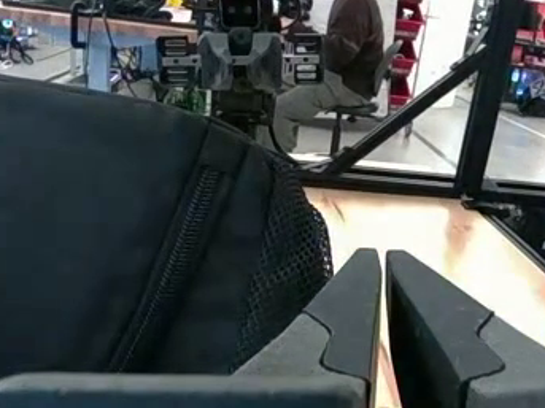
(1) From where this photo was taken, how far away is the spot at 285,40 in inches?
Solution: Its depth is about 22.7 inches.
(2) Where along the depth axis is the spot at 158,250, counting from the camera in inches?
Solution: Depth: 9.0 inches.
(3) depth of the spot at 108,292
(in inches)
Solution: Looks like 8.9 inches.
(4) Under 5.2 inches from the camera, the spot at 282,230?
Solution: No.
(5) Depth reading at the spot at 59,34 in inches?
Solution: It's 87.3 inches away.
